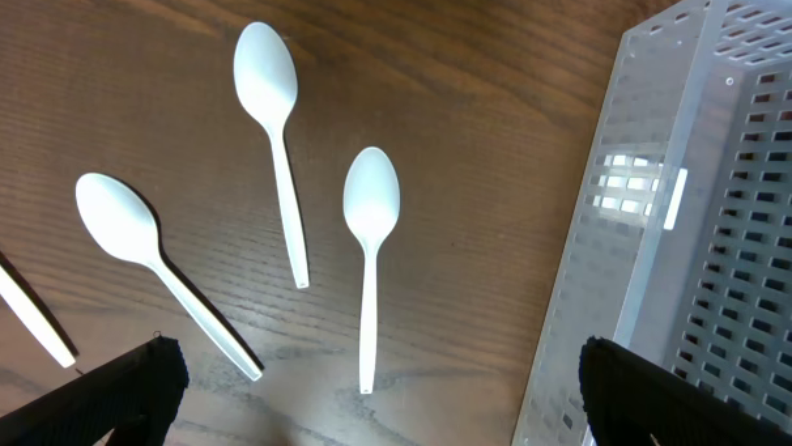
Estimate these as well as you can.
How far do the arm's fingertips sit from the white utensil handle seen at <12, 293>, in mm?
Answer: It's 279 millimeters.
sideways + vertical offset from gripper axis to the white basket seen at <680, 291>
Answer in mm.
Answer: It's 229 millimeters right and 121 millimeters down.
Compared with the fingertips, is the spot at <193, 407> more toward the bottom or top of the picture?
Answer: The spot at <193, 407> is nearer the bottom of the picture than the fingertips.
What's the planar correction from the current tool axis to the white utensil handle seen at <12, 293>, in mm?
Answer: Go 225 millimeters left and 88 millimeters down.
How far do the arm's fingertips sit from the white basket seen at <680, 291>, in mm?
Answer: It's 320 millimeters.
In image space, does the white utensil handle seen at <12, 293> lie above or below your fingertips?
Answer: In the picture, the white utensil handle seen at <12, 293> is above the fingertips.
